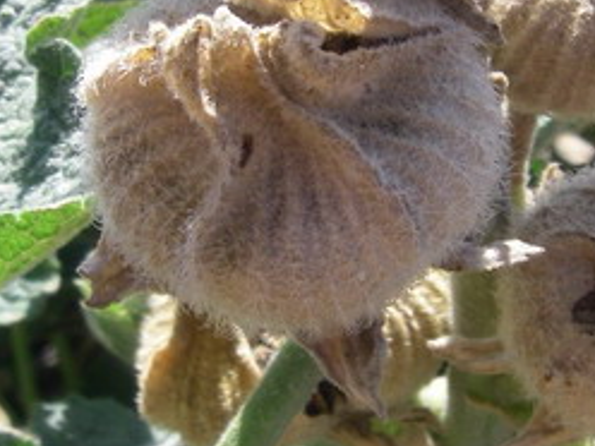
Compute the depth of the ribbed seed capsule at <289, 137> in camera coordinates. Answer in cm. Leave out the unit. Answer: 15.5
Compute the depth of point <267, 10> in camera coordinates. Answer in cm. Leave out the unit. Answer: 15.7
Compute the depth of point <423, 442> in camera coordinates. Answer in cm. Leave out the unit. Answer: 19.2
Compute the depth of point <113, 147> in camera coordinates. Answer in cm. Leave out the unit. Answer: 15.9
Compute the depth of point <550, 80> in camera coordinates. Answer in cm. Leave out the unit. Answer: 17.0
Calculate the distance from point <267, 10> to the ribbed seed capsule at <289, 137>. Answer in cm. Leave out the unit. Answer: 0.7
